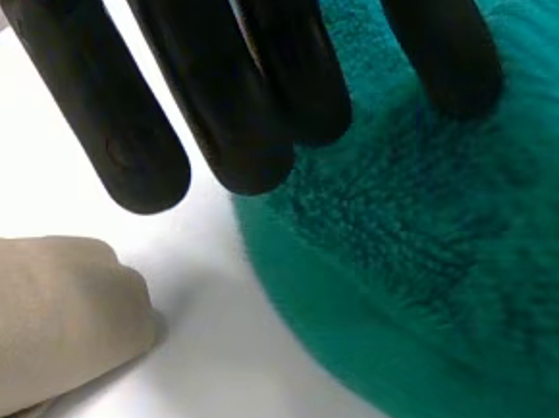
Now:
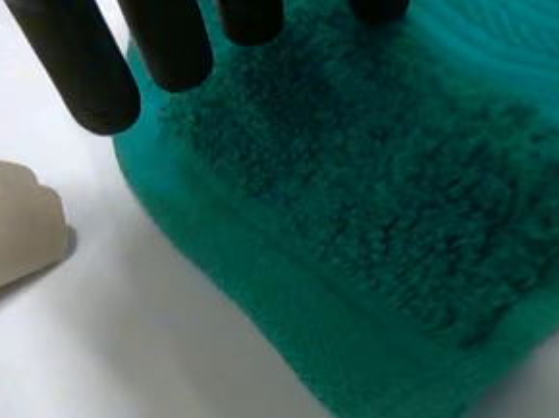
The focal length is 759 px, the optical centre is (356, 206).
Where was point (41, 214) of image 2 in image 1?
[124, 300]
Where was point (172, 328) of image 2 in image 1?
out of view
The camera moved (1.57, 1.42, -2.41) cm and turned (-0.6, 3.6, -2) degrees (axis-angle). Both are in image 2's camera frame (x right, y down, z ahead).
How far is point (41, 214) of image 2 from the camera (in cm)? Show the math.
Match in image 1: (124, 300)
Lens distortion: small
With the camera's turn undone = (124, 300) rotated by (0.6, -3.6, 2) degrees = (68, 285)
Parallax in y = 285 - 214 = 71 px
Pixels from centre = 285 - 206 = 79 px
Depth = (focal length × move down - pixels from centre × move ahead) / parallax = (759 × 1.42 - 79 × (-2.41)) / 71 = (1077.78 - (-190.39)) / 71 = 1268.17 / 71 = 17.9 cm
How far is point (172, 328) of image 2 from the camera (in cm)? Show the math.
Match in image 1: out of view, so can't triangulate
Estimated depth ≈ 15.3 cm
